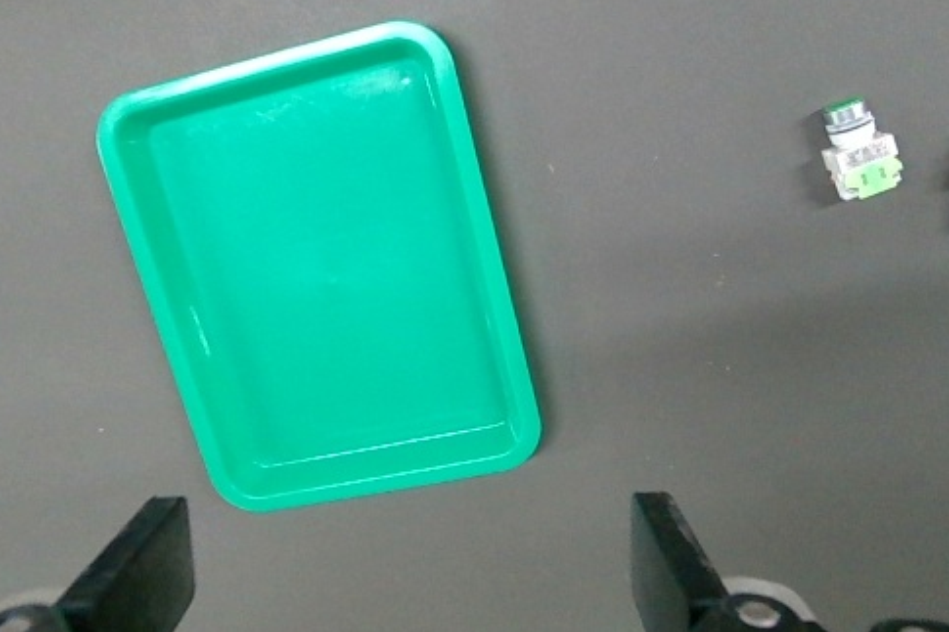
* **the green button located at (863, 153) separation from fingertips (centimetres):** 43.7
